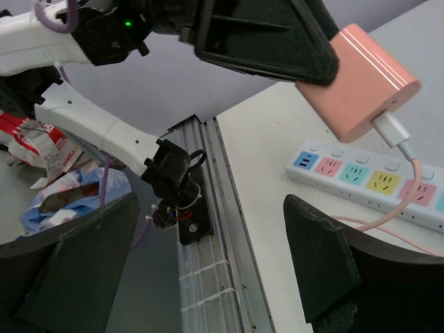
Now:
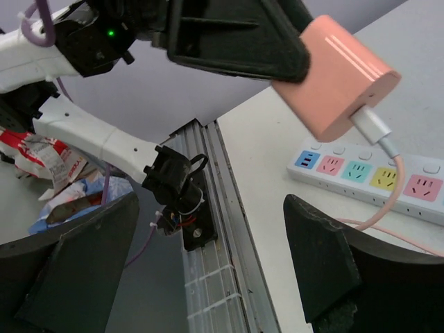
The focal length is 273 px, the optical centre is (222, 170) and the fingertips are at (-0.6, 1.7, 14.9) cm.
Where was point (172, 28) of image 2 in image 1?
[202, 25]
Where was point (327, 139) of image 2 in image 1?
[347, 140]
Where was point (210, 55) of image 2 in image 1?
[237, 54]
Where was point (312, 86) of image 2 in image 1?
[339, 90]
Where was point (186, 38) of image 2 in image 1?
[214, 35]
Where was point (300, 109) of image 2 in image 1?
[324, 111]
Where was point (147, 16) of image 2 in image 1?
[169, 9]
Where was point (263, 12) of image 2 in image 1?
[295, 16]
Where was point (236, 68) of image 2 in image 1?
[264, 68]
